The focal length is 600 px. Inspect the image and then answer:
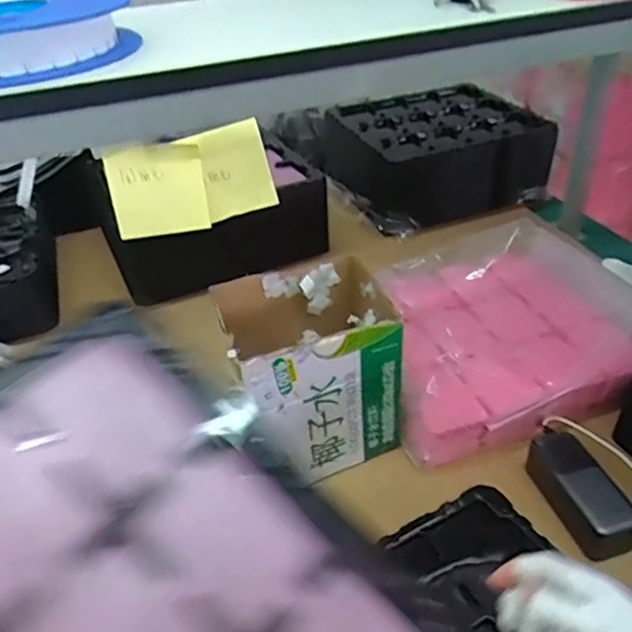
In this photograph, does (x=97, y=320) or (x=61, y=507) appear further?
(x=97, y=320)

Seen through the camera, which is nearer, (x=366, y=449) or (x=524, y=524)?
(x=524, y=524)

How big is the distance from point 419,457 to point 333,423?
0.415 feet

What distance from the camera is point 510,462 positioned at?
742mm

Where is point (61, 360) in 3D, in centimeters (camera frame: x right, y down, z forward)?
(-16.0, 2.8, 37.5)

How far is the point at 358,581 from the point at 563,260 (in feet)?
2.179

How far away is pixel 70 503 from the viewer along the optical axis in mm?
335

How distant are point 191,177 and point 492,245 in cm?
67.0

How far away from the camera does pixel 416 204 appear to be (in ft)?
3.864

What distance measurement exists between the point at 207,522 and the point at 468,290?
0.648 m

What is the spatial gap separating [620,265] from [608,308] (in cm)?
27.9

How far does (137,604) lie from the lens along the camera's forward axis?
1.058 feet

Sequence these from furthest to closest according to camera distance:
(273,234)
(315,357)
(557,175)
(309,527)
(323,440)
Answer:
(557,175) → (273,234) → (323,440) → (315,357) → (309,527)

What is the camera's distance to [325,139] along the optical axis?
4.280 ft

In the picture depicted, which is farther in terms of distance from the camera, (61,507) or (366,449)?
(366,449)

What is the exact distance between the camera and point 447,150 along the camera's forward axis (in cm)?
114.7

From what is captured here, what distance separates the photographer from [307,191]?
1.056 meters

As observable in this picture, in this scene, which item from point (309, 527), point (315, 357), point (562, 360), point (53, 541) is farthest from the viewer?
point (562, 360)

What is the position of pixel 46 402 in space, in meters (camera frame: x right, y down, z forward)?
(-0.163, 0.052, 0.360)

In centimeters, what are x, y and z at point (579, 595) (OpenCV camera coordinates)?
(18.0, 19.1, 40.7)

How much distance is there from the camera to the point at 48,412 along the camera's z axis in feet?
1.171

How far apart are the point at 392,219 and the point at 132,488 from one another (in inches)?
35.23

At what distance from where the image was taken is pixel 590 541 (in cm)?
62.2
